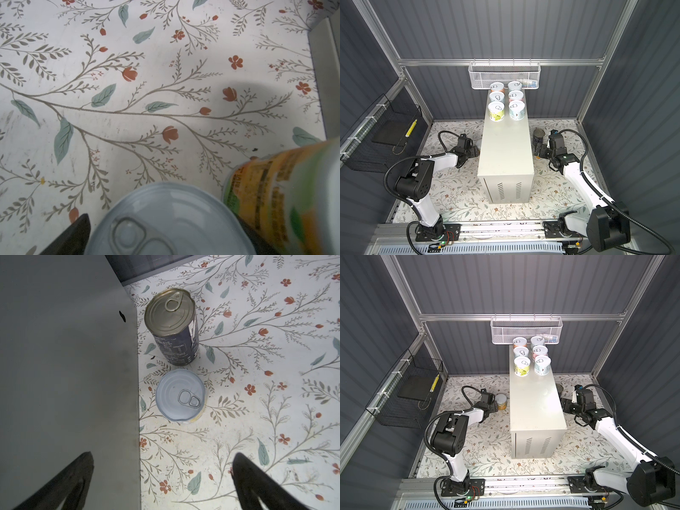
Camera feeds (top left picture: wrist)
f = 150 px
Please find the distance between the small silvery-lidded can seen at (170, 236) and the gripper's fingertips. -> Distance is 3.0 cm.
